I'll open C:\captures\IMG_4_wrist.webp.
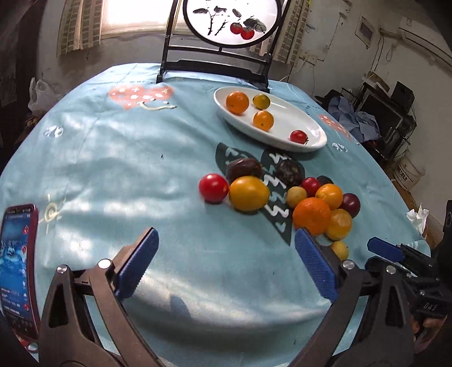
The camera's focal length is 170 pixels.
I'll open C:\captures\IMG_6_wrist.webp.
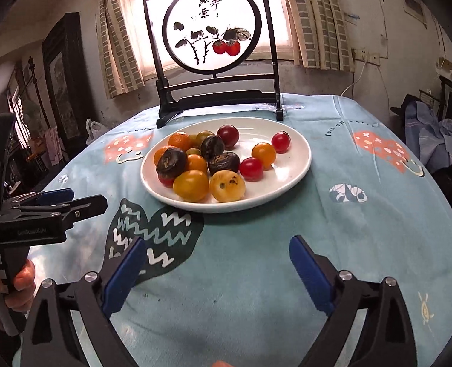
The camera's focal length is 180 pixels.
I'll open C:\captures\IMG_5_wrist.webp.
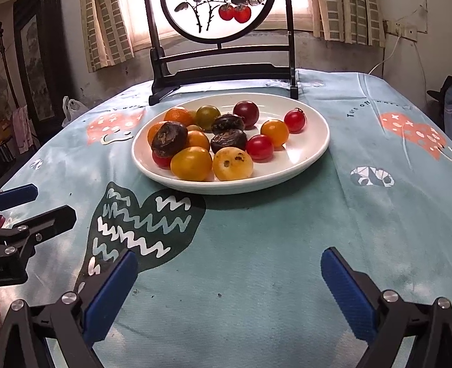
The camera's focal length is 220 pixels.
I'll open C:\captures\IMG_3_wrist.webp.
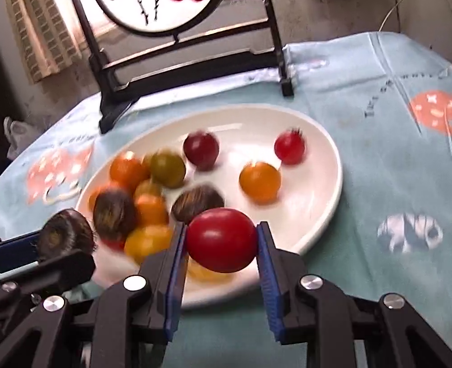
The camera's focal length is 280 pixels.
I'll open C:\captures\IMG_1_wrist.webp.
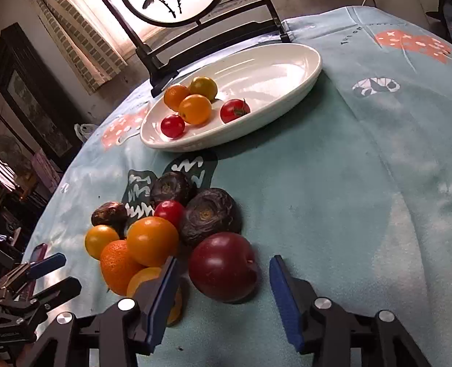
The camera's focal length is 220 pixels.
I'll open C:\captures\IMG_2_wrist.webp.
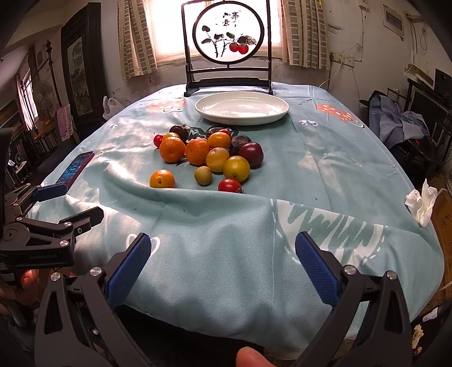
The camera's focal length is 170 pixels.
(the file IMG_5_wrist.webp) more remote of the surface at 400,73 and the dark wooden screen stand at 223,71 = The surface at 400,73.
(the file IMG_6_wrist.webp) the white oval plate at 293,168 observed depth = 242mm.
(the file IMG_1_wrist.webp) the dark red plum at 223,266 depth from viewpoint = 104mm.
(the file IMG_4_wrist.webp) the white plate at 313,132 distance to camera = 357mm.
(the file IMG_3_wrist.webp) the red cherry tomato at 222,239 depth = 108mm.
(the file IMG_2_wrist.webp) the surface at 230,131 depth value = 367mm.
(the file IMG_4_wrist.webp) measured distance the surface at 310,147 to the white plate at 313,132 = 133mm.
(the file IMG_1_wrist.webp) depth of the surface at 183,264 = 154mm.
